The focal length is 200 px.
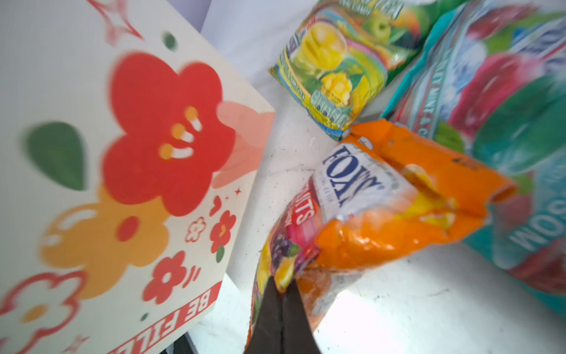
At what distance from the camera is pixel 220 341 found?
9.29 inches

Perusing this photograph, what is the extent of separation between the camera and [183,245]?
139mm

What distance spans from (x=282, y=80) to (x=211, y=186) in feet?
0.422

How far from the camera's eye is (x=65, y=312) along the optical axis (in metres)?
0.091

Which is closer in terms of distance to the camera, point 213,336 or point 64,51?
point 64,51

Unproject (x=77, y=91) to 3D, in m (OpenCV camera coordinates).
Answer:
(-0.077, -0.028, 0.075)

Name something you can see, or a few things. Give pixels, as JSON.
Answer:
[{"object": "shiny orange-purple candy pouch", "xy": [382, 214]}]

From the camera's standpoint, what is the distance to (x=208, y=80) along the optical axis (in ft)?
0.383

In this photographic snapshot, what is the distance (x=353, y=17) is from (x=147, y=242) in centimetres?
21.5

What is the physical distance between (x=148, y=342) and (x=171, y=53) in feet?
0.584

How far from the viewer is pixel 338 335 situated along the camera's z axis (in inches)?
6.45

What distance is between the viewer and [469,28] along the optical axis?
0.119 m

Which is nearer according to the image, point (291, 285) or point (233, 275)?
point (291, 285)

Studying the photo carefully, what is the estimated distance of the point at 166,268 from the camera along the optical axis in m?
0.133

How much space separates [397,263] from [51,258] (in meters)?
0.196

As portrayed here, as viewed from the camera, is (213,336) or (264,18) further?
(264,18)

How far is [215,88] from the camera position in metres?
0.122

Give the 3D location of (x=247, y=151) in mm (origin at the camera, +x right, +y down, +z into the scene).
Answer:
(-26, -15, 161)
